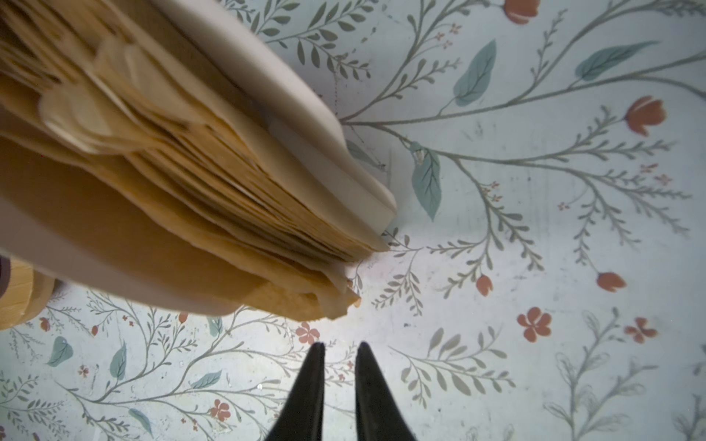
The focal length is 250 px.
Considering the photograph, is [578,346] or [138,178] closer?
[138,178]

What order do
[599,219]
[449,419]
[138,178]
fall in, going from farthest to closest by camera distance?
[449,419], [599,219], [138,178]

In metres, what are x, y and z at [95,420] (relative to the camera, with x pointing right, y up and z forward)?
(-0.202, -0.159, 0.204)

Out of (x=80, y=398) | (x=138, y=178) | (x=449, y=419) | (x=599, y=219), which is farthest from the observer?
(x=80, y=398)

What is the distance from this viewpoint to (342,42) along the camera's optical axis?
5.41 inches

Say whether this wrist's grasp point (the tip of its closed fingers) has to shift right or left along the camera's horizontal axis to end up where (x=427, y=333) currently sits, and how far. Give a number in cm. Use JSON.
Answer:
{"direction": "right", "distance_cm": 5.1}

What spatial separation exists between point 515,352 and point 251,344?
0.16 metres

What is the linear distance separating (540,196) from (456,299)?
0.07 meters

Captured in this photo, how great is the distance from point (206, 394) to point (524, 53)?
0.908 ft

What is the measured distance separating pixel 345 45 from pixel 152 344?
0.23 m

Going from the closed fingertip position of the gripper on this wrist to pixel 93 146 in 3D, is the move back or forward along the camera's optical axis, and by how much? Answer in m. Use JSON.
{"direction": "back", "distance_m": 0.038}

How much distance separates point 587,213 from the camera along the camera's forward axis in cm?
12.2

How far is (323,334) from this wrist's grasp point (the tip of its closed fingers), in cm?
6.6

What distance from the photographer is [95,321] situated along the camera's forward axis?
19.4 centimetres

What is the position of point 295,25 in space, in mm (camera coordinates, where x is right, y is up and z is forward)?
(-26, 102, 142)

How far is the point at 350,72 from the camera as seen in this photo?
0.454ft

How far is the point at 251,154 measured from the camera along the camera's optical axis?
0.215 feet

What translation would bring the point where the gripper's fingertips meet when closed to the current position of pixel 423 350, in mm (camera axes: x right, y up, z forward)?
(49, -24, 50)

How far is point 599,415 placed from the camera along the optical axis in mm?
129

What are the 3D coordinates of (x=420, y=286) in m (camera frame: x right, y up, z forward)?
(0.045, -0.038, 0.141)

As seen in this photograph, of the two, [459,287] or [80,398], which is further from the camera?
[80,398]

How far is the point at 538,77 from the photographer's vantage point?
121mm

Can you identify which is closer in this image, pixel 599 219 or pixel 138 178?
pixel 138 178

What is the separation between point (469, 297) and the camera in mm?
137

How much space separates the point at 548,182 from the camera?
0.407 ft

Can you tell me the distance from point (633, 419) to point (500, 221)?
11.4 cm

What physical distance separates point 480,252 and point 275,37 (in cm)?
16.2
